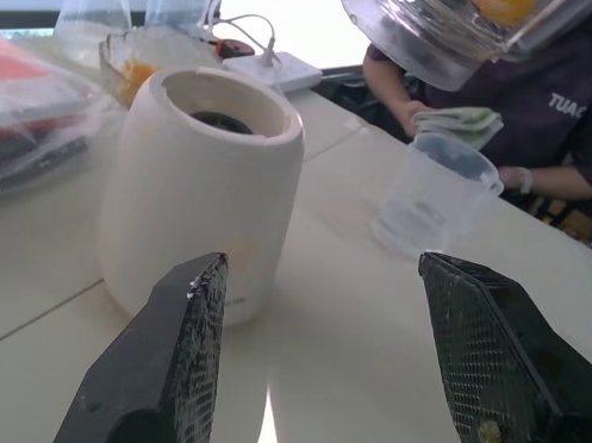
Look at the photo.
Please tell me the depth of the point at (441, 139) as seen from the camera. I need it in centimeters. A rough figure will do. 49 centimeters
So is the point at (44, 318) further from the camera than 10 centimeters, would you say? yes
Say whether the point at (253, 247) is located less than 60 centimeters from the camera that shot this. yes
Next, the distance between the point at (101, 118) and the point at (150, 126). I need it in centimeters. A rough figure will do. 18 centimeters
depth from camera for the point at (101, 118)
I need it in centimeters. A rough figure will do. 41 centimeters
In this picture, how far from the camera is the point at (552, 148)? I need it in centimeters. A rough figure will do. 96 centimeters
